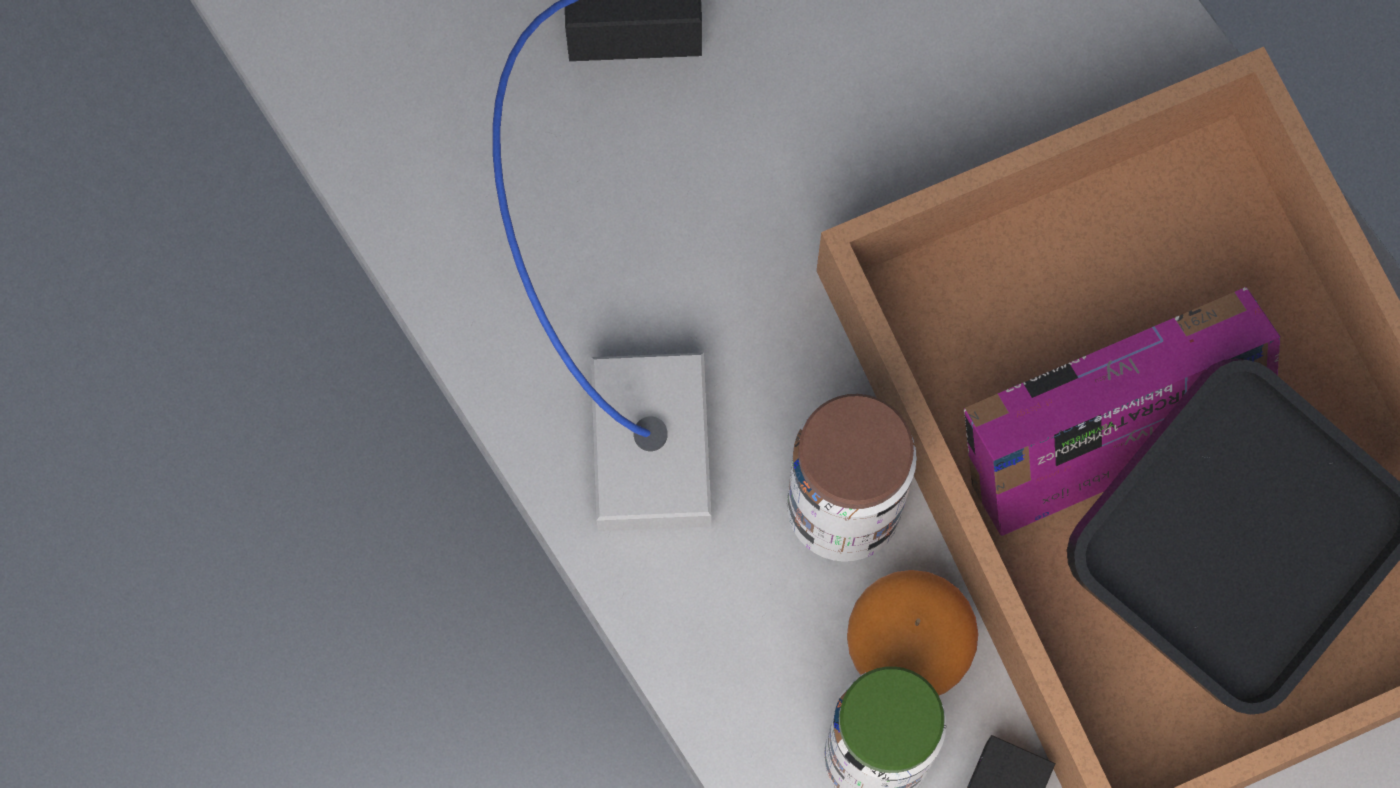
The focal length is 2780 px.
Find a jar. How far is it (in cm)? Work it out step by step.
Position in the image: (850, 477)
Endpoints: (792, 460), (907, 494)
Size in pixels = sqrt((907 - 792)^2 + (494 - 460)^2) = 120 px
True size ≈ 6.9 cm
Distance from the camera = focal length * true size / size in pixels = 2780 * 6.9 / 120 = 159.8 cm
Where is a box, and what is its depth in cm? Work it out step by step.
Position in the image: (1100, 409)
Endpoints: (971, 477), (1279, 342)
Size in pixels = sqrt((1279 - 971)^2 + (477 - 342)^2) = 336 px
True size ≈ 19.9 cm
Distance from the camera = focal length * true size / size in pixels = 2780 * 19.9 / 336 = 164.6 cm
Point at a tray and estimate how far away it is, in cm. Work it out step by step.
Position in the image: (1241, 536)
Endpoints: (1152, 645), (1334, 426)
Size in pixels = sqrt((1334 - 1152)^2 + (645 - 426)^2) = 285 px
True size ≈ 16.5 cm
Distance from the camera = focal length * true size / size in pixels = 2780 * 16.5 / 285 = 160.9 cm
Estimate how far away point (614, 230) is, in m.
1.764
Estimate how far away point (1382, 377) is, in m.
1.716
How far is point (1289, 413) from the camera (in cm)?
162.5
